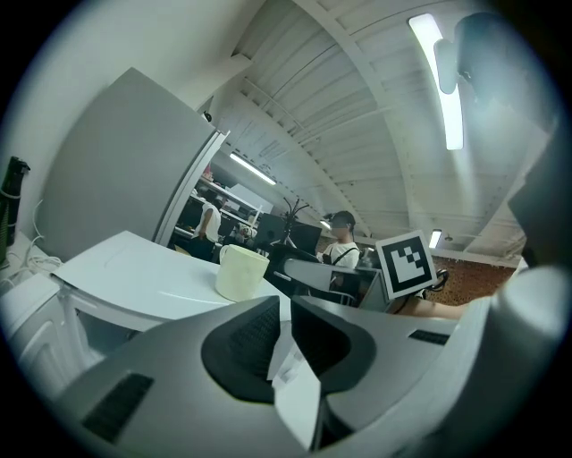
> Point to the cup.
(242, 273)
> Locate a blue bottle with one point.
This image doesn't seem to have a blue bottle in it.
